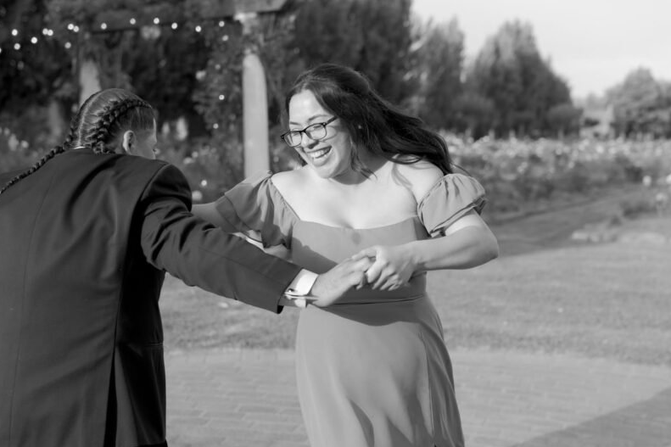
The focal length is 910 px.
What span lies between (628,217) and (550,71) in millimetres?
31520

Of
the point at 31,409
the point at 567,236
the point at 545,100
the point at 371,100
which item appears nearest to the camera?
the point at 31,409

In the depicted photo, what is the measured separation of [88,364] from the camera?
2.31 meters

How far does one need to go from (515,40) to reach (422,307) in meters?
44.1

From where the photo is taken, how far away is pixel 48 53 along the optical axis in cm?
1890

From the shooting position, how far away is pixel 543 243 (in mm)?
14207

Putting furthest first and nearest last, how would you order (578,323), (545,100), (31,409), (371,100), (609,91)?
(609,91) → (545,100) → (578,323) → (371,100) → (31,409)

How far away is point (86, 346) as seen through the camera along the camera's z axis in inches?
90.7

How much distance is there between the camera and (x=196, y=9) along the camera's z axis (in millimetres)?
12533

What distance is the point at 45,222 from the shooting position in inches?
90.1

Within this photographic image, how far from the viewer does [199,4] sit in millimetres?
12500

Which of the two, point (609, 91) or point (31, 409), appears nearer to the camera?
point (31, 409)

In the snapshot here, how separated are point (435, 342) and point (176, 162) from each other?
40.1 ft

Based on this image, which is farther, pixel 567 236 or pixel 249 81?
pixel 567 236

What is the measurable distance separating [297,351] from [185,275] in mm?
958

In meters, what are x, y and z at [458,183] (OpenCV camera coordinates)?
(0.41, -0.13, 3.01)

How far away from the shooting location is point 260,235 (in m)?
3.14

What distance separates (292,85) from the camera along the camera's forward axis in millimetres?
3101

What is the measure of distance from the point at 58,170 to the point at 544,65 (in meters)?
45.9

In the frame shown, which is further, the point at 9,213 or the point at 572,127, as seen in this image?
the point at 572,127

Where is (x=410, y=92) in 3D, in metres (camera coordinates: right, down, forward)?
(2.31, -3.99, 27.61)

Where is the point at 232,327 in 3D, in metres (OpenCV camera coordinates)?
(-0.89, 0.90, 7.87)

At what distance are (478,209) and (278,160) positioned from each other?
36.1ft
